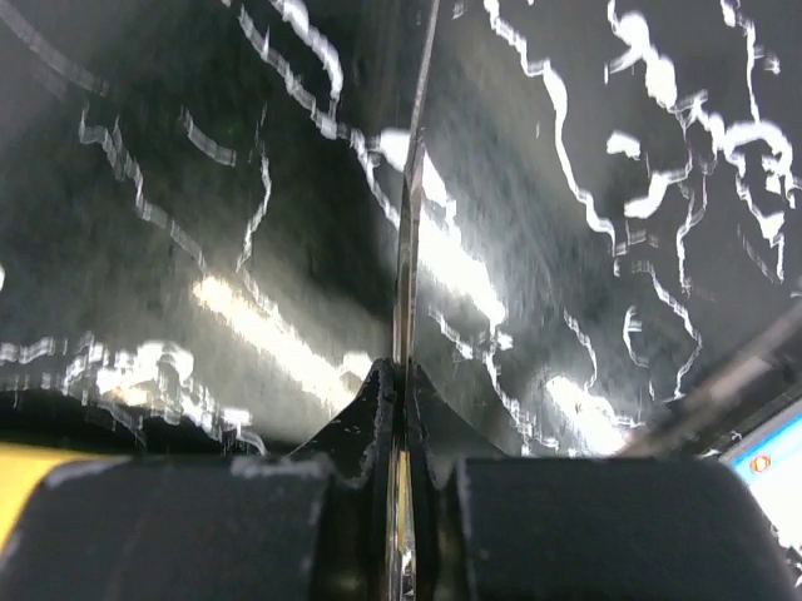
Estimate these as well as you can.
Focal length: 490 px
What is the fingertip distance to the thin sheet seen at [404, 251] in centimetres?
3.6 cm

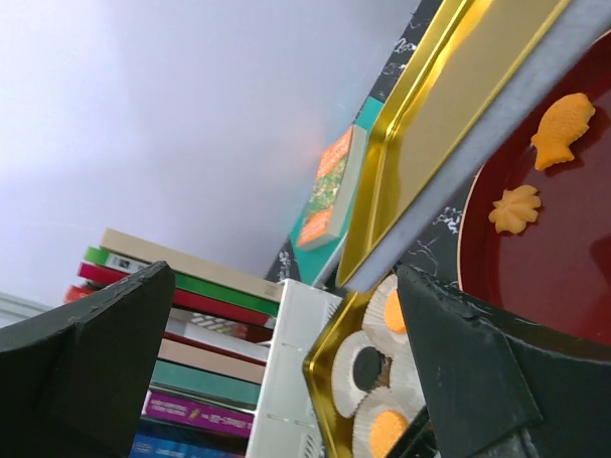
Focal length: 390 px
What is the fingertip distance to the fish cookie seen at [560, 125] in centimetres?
28.8 cm

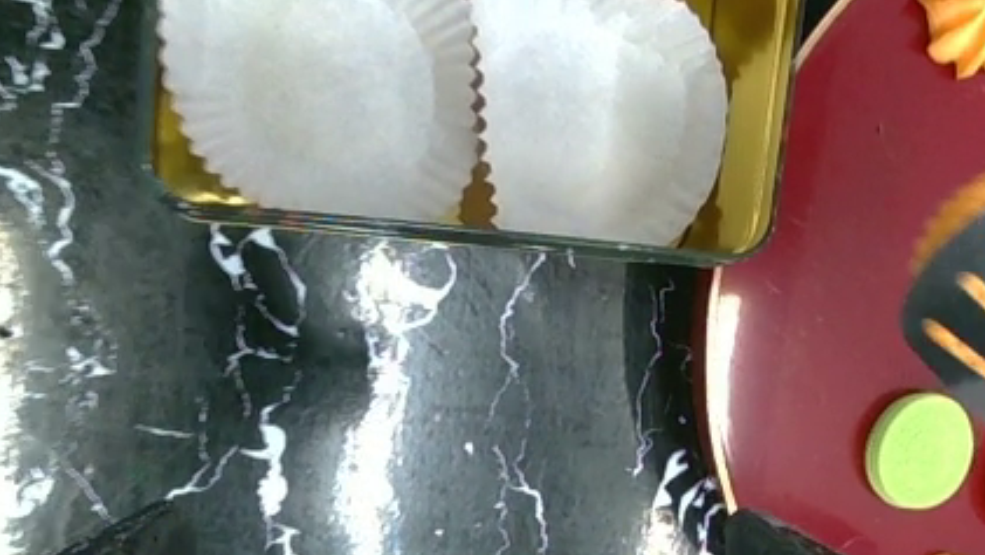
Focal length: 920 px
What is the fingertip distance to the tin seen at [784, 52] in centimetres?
18.3 cm

